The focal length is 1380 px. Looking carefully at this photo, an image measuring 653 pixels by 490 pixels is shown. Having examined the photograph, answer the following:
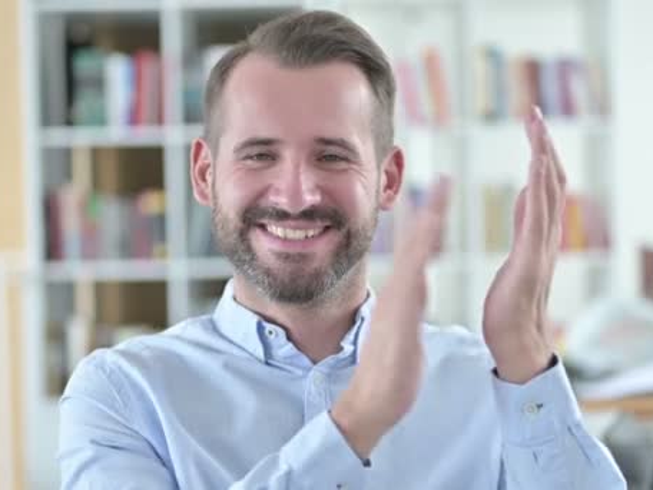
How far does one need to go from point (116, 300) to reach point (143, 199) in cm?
42

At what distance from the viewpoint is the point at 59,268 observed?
457cm

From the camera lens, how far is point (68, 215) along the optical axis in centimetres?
455

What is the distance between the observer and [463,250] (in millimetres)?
4872

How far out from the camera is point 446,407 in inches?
61.7

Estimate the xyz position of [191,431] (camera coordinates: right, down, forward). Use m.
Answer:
(-0.15, 0.20, 1.49)

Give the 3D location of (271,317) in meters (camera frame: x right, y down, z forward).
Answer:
(-0.06, 0.08, 1.55)

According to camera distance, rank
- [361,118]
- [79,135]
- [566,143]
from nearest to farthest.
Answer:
[361,118] → [79,135] → [566,143]

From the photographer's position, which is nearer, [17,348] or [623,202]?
[17,348]

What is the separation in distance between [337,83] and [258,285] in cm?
23

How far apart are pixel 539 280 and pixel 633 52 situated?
5.05 metres

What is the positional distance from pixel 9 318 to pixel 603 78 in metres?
2.21

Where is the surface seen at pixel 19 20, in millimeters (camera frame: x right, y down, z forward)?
(-1001, -730, 4491)

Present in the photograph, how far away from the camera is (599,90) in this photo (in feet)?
16.0

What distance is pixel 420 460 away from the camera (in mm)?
1536

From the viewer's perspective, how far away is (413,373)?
1149 millimetres

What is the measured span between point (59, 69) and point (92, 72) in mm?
116

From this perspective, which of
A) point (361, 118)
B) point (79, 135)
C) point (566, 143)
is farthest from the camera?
point (566, 143)

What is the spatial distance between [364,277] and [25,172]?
3.16 meters

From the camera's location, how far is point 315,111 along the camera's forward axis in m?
1.44

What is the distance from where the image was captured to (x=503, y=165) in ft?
18.3

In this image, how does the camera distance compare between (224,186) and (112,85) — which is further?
(112,85)
